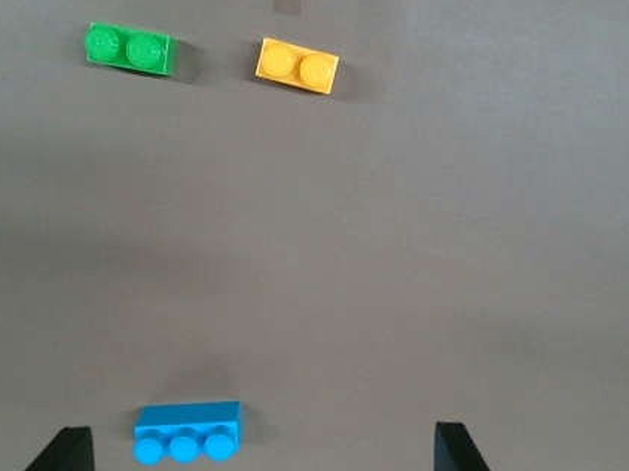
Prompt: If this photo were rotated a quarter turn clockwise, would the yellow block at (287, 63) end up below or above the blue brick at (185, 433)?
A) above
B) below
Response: B)

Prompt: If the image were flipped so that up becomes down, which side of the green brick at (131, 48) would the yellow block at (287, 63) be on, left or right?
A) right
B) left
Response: A)

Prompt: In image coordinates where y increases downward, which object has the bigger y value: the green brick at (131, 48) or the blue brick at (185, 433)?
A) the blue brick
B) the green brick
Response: A)

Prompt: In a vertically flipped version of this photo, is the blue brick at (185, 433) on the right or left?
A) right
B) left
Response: B)

